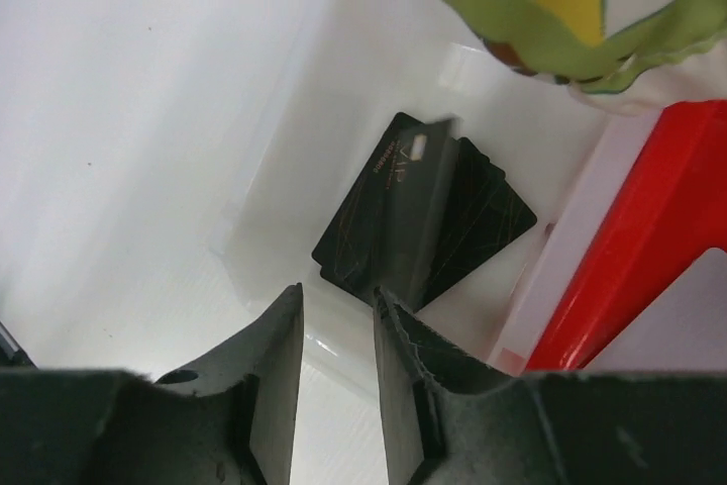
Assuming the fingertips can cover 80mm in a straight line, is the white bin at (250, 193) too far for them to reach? no
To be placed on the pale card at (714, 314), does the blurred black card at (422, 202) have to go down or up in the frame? down
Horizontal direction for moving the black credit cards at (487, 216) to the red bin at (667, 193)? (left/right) right
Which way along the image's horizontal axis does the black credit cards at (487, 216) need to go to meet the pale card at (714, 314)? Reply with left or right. right
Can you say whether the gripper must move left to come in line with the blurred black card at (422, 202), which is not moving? no
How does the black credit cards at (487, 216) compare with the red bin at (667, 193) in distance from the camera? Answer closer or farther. farther
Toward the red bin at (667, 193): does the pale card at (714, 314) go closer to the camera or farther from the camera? closer
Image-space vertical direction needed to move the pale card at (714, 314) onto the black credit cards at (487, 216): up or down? up
